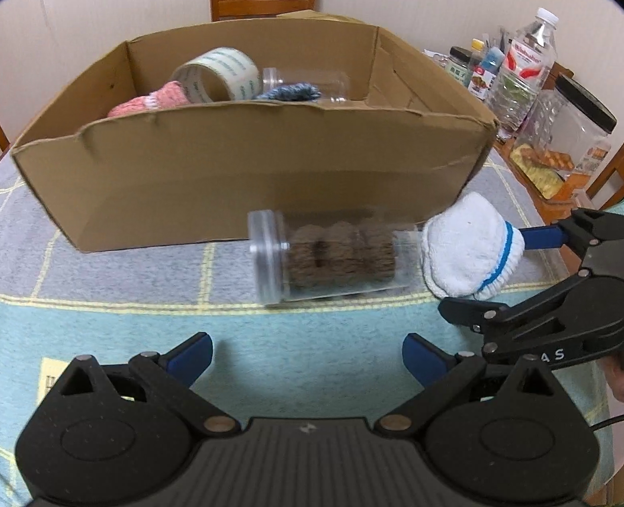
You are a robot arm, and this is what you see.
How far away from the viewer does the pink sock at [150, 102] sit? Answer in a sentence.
The pink sock at [150, 102] lies at roughly 204 mm from the camera.
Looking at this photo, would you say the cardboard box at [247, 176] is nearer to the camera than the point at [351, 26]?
Yes
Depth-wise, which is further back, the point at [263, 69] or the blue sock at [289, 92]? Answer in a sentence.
Of the point at [263, 69] and the blue sock at [289, 92], the one farther from the camera is the point at [263, 69].
